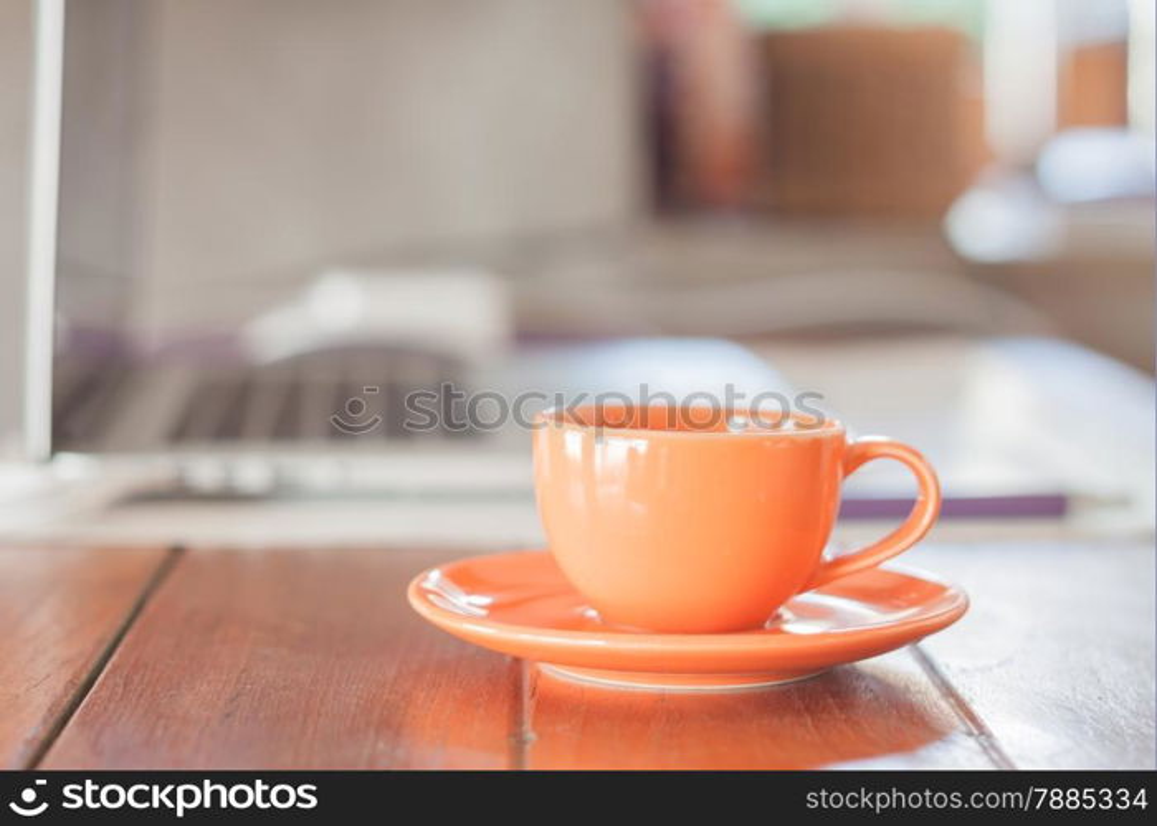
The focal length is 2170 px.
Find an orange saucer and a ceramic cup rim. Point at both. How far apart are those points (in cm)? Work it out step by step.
Orange saucer: pixel (676, 659), depth ≈ 53.6 cm
Ceramic cup rim: pixel (673, 433), depth ≈ 55.3 cm
Difference in the image plane ≈ 5.6 cm
Depth difference = 55.3 - 53.6 = 1.7 cm
Straight-line distance = √(difference in the image plane² + depth difference²) = √(5.6² + 1.7²) = 5.9 cm
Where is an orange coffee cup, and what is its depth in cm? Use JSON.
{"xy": [706, 511], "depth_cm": 55.3}
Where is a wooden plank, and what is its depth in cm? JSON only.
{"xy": [293, 673], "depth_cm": 58.1}
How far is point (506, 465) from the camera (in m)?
0.867
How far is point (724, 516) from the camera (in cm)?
55.4
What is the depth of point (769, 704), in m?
0.548
